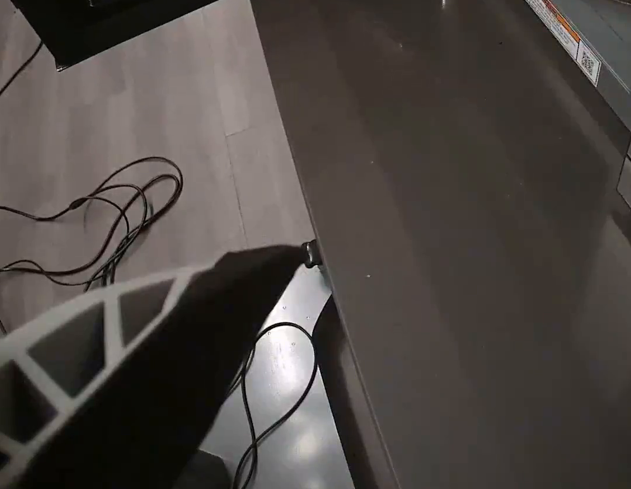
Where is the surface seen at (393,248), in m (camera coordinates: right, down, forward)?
(0.050, 0.005, 0.398)

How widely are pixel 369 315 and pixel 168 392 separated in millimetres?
299

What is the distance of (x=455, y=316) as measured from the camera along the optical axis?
1.200 ft

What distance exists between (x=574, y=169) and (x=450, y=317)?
14.0 centimetres

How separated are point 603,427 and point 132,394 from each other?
0.308 m

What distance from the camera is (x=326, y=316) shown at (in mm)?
1257

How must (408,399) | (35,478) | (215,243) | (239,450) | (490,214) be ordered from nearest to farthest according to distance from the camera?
1. (35,478)
2. (408,399)
3. (490,214)
4. (239,450)
5. (215,243)

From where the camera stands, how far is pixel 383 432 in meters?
0.349

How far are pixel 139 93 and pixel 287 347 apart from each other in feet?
3.321

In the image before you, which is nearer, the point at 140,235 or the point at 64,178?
the point at 140,235

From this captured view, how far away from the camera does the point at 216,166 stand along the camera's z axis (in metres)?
1.595

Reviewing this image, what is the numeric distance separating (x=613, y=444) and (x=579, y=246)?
0.404ft

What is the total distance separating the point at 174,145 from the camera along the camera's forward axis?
1675 millimetres

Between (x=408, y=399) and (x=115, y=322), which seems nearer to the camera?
(x=115, y=322)

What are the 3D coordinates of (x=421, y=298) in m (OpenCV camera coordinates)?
(0.065, 0.037, 0.378)

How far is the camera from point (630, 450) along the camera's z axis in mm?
303

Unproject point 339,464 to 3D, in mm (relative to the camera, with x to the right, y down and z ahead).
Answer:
(36, 395, 1100)

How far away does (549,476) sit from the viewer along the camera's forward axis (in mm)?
312

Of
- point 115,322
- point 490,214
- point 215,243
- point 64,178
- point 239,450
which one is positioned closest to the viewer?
point 115,322

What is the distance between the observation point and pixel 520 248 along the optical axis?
37.2 centimetres

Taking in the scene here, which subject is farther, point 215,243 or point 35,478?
point 215,243

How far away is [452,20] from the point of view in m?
0.482

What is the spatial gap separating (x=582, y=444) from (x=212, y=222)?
4.189 feet
